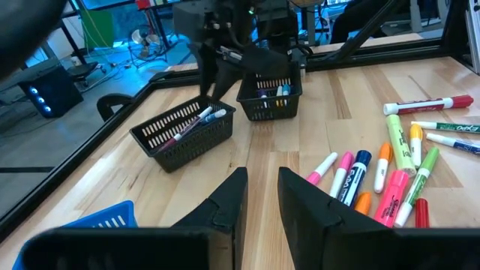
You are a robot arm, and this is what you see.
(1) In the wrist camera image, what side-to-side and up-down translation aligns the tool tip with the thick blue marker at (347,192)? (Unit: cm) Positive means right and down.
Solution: [10.8, 9.5]
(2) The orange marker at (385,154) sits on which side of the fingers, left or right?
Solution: right
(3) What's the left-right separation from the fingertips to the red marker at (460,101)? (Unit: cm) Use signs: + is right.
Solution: 31.9
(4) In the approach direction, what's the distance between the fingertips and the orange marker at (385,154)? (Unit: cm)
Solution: 18.9
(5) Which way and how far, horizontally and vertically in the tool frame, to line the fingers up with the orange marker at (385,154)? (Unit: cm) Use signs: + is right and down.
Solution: [17.5, 7.2]
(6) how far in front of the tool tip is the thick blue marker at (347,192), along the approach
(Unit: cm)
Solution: 13.7
